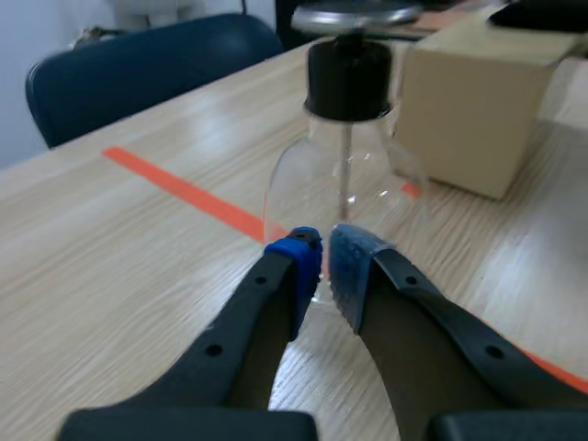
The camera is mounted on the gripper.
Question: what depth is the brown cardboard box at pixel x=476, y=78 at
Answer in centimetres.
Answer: Close to 24.7 centimetres.

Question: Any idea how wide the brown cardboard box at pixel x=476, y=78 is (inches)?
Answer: 3.9 inches, roughly.

